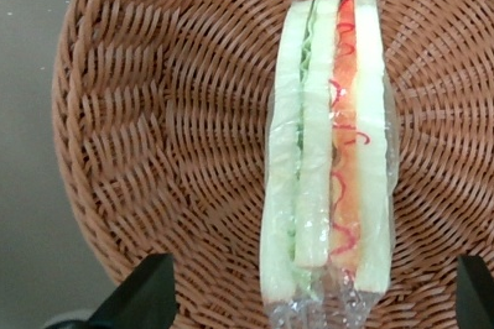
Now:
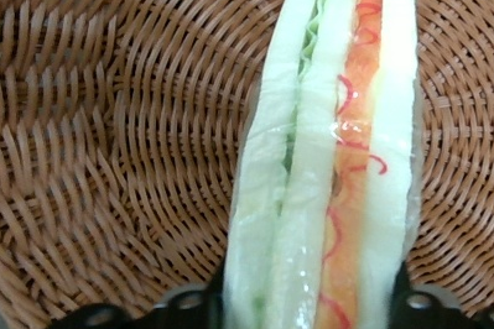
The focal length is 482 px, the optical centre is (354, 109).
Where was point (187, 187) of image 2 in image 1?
[223, 169]
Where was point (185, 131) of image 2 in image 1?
[218, 127]
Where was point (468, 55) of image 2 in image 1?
[429, 54]
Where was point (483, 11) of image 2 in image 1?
[439, 20]
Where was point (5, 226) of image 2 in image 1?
[99, 202]
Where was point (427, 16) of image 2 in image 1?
[394, 27]
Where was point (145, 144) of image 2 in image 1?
[190, 138]
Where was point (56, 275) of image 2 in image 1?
[135, 236]
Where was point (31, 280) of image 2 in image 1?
[119, 239]
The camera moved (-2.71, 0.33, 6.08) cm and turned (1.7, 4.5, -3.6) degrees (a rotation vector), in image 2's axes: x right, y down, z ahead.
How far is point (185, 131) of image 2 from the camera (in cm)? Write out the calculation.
Match in image 1: (218, 127)
Lens distortion: small
Corrected for the turn = (218, 127) rotated by (-1.7, -4.5, 3.6) degrees = (175, 132)
Parallax in x = 175 - 185 = -10 px
Pixels from centre = 175 - 354 = -179 px
Depth = (focal length * move right - pixels from centre * move ahead) / parallax = (482 * (-2.71) - (-179) * 6.08) / (-10) = (-1306.22 - (-1088.32)) / (-10) = -217.9 / (-10) = 21.8 cm
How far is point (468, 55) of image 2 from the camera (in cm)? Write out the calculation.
Match in image 1: (429, 54)
Lens distortion: small
Corrected for the turn = (429, 54) rotated by (-1.7, -4.5, 3.6) degrees = (393, 72)
Parallax in x = 393 - 468 = -75 px
Pixels from centre = 393 - 354 = 39 px
Depth = (focal length * move right - pixels from centre * move ahead) / parallax = (482 * (-2.71) - 39 * 6.08) / (-75) = (-1306.22 - 237.12) / (-75) = -1543.34 / (-75) = 20.6 cm
